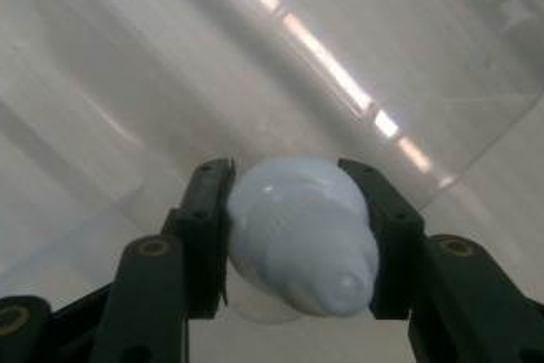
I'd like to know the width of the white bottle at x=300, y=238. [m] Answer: I'd say 0.031 m.
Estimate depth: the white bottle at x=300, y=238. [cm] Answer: I'd say 6.5 cm.
